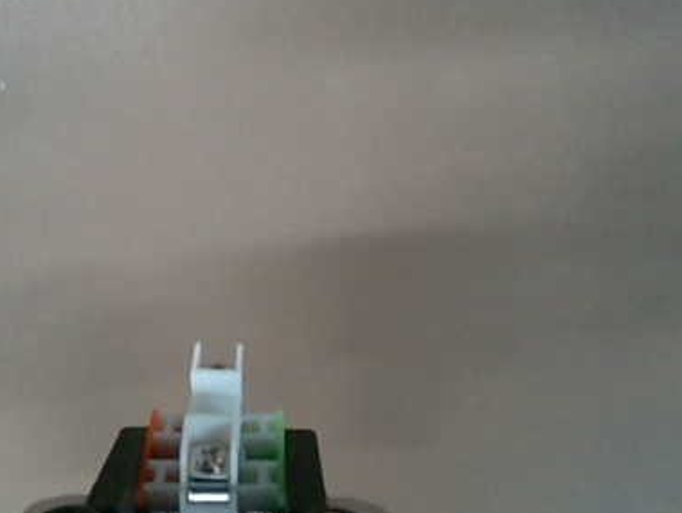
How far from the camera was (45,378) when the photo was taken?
0.247 metres

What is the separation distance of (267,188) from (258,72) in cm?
3.7

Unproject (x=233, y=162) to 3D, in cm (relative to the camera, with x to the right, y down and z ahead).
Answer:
(-3.5, -3.0, 22.1)

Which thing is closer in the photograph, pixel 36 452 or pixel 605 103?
pixel 605 103

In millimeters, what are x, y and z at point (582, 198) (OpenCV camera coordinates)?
(78, -19, 237)

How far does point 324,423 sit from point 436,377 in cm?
4.5

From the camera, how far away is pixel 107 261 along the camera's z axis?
23.0 centimetres

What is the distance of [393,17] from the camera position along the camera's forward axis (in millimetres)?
208

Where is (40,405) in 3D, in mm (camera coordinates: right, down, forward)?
(-113, 56, 252)

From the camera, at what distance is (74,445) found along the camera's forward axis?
26.0cm

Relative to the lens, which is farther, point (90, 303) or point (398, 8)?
point (90, 303)

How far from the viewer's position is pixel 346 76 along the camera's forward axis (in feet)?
0.702

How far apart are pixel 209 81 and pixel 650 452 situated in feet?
0.701

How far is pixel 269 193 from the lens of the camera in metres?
0.226

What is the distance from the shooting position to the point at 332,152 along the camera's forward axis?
8.77 inches

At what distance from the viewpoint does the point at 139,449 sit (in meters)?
0.147

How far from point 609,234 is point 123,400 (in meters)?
0.180

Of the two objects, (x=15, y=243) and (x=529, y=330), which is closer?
(x=15, y=243)

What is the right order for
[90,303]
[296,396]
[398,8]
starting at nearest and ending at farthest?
[398,8], [90,303], [296,396]

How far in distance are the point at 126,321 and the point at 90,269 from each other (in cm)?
2.3

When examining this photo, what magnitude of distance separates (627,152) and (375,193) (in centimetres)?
8.1

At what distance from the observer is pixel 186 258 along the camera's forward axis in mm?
232

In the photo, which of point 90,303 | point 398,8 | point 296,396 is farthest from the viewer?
point 296,396
